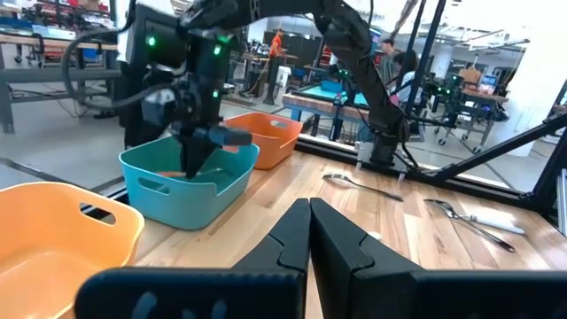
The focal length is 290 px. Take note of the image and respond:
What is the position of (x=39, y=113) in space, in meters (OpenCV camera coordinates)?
(-2.762, -0.541, 3.189)

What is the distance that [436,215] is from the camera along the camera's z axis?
0.555 metres

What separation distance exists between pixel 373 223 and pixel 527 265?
0.790 feet

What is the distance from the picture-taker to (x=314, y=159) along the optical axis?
735 mm

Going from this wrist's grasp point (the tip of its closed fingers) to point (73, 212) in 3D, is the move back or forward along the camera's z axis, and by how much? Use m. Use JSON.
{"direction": "forward", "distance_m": 0.176}

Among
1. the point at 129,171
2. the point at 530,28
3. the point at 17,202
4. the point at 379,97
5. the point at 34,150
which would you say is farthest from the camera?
the point at 530,28

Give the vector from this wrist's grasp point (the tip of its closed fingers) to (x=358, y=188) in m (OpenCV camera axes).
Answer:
(0.147, 0.037, 0.507)

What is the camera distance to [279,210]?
1.565 feet

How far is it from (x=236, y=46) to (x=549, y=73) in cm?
573.6

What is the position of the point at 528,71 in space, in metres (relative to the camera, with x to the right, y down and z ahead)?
(3.779, -1.409, 4.412)

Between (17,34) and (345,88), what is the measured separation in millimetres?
2897

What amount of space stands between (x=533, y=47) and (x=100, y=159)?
5903mm

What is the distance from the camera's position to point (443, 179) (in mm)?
701

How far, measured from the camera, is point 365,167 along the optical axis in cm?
74.0

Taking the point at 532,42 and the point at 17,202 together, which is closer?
the point at 17,202

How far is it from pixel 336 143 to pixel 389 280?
0.833 meters

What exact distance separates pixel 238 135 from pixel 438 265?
33.5cm

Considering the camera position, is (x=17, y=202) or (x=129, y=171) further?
(x=129, y=171)

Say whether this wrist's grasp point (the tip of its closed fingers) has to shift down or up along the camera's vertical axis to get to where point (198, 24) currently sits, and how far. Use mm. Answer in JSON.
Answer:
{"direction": "up", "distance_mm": 193}

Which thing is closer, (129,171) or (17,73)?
(129,171)

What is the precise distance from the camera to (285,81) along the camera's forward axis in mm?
4780

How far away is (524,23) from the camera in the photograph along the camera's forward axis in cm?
424.0

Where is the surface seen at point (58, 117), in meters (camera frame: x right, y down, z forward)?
(-2.538, -0.500, 3.182)

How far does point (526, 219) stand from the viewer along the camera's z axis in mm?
610

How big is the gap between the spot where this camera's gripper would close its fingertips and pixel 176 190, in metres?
0.283

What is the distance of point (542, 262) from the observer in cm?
46.0

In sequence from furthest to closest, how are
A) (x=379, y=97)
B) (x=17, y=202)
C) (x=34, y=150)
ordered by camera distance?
(x=34, y=150)
(x=379, y=97)
(x=17, y=202)
